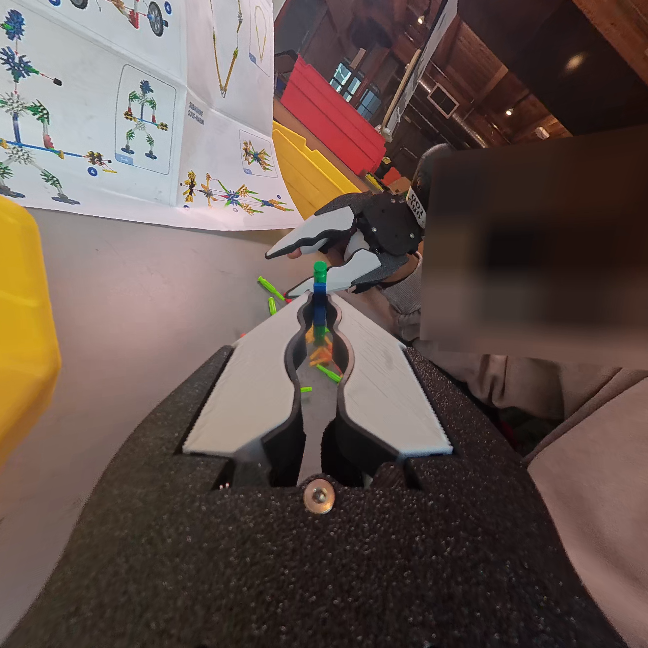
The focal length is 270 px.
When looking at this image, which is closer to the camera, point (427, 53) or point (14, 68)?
point (14, 68)

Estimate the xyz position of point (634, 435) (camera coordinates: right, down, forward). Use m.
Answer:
(0.300, 0.108, 0.262)

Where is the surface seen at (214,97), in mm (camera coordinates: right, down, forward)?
(-126, -260, 312)

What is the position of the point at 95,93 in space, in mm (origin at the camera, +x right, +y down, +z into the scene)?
(-178, -180, 212)

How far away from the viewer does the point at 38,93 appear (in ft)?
0.630

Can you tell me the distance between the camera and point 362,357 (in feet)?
0.301

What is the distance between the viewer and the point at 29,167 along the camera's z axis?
0.201 meters

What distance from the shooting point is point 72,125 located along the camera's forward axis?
21.4cm

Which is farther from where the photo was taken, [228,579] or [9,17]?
[9,17]

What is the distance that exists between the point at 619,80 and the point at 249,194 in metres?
4.367

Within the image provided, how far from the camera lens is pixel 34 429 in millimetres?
117

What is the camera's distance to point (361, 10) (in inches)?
163.02

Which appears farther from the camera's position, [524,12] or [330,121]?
[524,12]

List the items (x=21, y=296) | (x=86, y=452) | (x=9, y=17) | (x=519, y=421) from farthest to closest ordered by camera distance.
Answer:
1. (x=519, y=421)
2. (x=9, y=17)
3. (x=86, y=452)
4. (x=21, y=296)

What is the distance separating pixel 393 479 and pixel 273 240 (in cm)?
38.9

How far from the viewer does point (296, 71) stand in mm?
642

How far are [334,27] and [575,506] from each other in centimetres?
597.4

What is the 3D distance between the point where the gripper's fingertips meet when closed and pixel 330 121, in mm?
716

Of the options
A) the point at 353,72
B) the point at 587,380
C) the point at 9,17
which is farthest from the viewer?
the point at 353,72

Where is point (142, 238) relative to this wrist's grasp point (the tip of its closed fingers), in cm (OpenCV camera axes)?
(-15.7, -5.9, 8.2)

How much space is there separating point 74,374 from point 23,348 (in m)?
0.069

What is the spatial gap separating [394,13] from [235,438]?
6419 millimetres

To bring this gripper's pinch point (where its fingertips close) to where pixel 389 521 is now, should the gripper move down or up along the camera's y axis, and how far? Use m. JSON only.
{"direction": "down", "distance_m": 0.050}

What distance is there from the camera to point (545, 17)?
266.4 cm

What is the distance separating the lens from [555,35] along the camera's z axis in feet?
8.826

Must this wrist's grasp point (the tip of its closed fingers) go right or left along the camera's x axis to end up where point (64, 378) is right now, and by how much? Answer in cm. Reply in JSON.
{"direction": "left", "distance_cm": 13.0}

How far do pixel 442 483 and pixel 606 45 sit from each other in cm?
456.5
